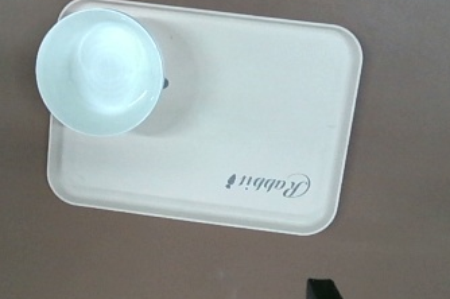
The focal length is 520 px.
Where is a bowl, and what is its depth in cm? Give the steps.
Pixel: (101, 70)
Endpoints: (95, 8), (104, 134)
Span in the image = sqrt((104 - 95)**2 + (134 - 8)**2) = 126 px
Real span ~ 12.0 cm
Distance = focal length * real span / span in the image = 520 * 12.0 / 126 = 49.5 cm
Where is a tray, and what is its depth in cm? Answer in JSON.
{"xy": [264, 115], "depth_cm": 53.6}
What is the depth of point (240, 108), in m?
0.537
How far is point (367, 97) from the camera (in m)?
0.528
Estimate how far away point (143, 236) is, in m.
0.568
